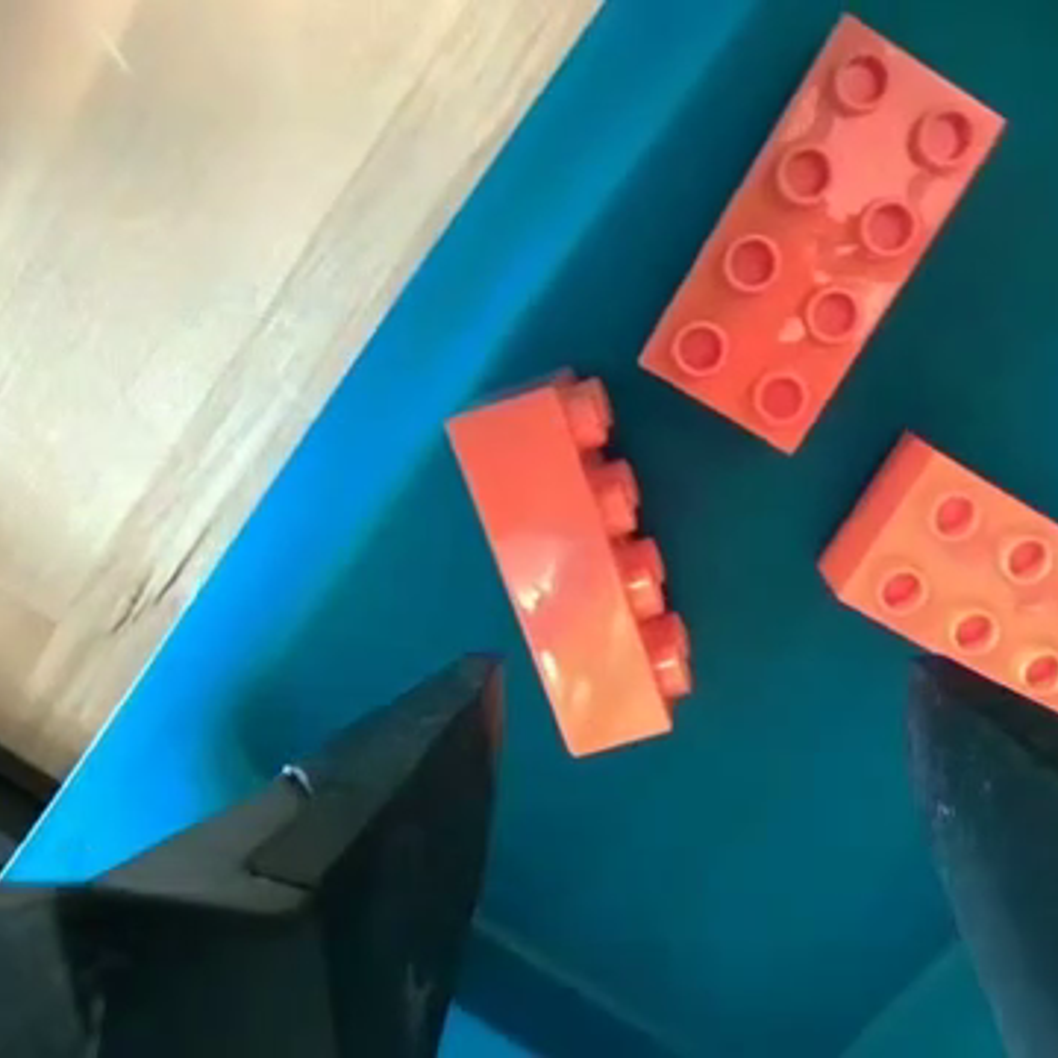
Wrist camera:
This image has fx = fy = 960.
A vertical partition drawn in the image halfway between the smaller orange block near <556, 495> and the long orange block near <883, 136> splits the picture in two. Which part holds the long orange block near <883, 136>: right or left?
right
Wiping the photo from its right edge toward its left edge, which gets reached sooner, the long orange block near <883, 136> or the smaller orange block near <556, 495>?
the long orange block
